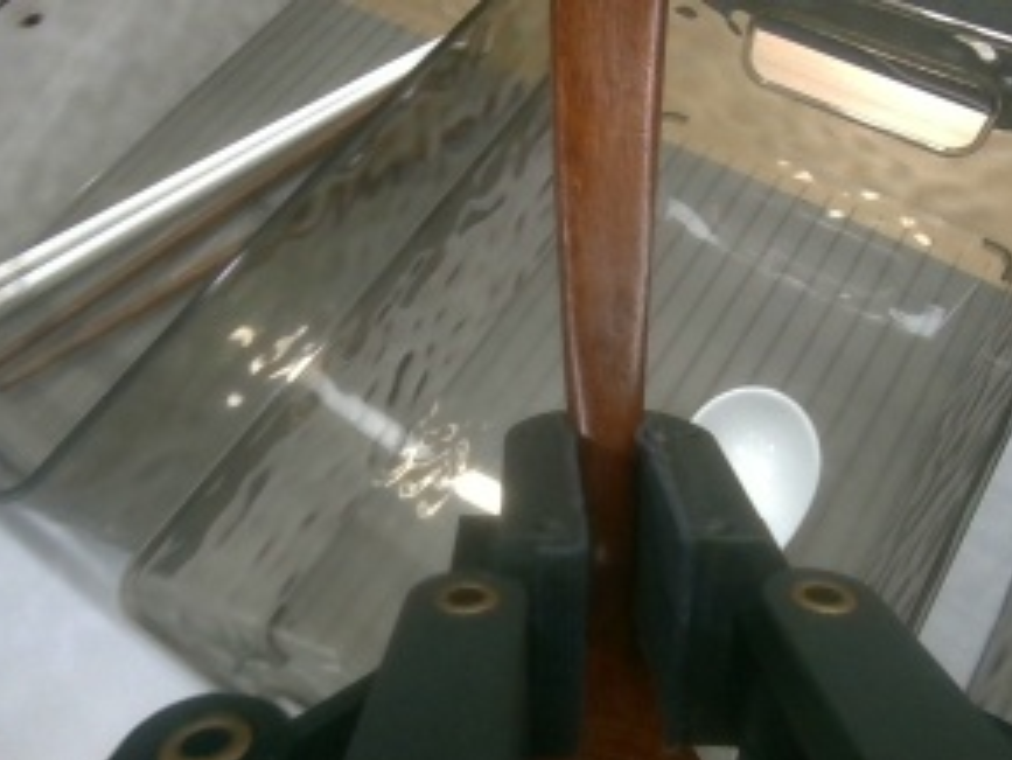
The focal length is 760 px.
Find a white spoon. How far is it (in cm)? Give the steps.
Location: (754, 450)
Edge pixels: (731, 389), (812, 507)
Size in the image = √((812 − 731)² + (507 − 389)²) = 143 px
Actual size ≈ 4.2 cm
Distance from the camera = focal length × actual size ÷ size in the image = 760 × 4.2 ÷ 143 = 22.3 cm
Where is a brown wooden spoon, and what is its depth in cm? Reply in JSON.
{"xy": [607, 225], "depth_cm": 8.0}
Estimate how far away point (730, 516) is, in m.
0.076
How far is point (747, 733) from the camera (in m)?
0.072
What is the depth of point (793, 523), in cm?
22.4
